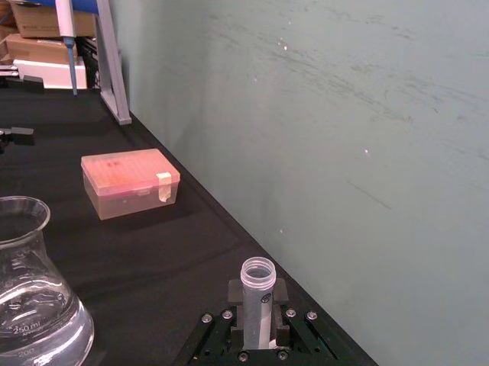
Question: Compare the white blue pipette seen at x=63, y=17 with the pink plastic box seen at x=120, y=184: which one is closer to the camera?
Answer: pink plastic box

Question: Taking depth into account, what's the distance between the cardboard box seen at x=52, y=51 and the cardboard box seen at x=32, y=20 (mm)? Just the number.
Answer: 205

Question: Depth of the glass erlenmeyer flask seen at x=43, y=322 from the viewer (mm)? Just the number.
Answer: 214

